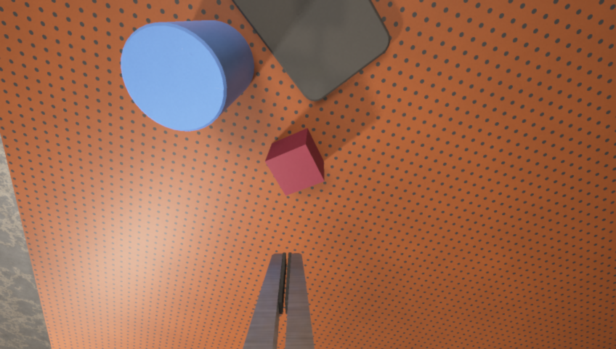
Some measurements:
The additional distance from the camera to the cube seen at (x=296, y=162), beyond the cylinder seen at (x=186, y=71), is 7 centimeters.
Judging by eye, the surface at (x=500, y=115) is 22 centimeters from the camera.
The surface at (x=205, y=184) appears at a camera distance of 27 centimeters.
The estimated distance from the cylinder seen at (x=186, y=71) to the cube seen at (x=296, y=162) is 10 centimeters.
The distance between the lens and the surface at (x=396, y=2) is 19 centimeters.
The estimated depth of the surface at (x=529, y=187) from the camera is 26 centimeters.
The surface at (x=224, y=199) appears at a camera distance of 28 centimeters.
